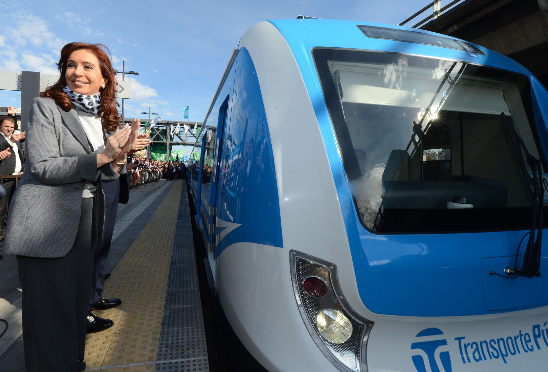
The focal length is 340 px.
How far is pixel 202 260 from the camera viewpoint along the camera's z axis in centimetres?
473

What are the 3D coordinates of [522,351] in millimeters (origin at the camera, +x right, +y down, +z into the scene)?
(1019, 678, 1373)

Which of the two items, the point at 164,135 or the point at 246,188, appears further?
the point at 164,135

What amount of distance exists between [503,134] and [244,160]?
1354mm

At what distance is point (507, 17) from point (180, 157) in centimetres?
5452

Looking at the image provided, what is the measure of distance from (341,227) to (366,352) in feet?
1.56

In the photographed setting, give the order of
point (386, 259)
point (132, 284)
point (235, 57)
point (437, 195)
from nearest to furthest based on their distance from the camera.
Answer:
point (386, 259), point (437, 195), point (235, 57), point (132, 284)

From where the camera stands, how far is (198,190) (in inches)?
235

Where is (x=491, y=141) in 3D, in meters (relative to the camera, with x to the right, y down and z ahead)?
(1.15, -0.24, 1.77)

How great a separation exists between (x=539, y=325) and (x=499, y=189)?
61cm

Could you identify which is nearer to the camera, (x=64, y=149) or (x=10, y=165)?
(x=64, y=149)

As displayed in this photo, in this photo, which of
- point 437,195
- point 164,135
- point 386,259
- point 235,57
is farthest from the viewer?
point 164,135

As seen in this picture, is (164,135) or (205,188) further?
(164,135)

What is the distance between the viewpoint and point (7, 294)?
3041mm

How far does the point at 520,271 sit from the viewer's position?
135cm

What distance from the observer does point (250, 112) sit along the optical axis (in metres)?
1.80

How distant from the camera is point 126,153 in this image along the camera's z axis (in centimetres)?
166

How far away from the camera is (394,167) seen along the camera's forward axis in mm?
1503

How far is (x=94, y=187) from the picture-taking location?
5.78ft

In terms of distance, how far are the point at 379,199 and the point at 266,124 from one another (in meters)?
0.62

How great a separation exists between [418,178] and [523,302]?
640mm

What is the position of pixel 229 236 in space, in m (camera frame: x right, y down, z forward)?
(-0.26, 0.29, 1.95)

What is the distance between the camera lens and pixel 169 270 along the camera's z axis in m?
3.92
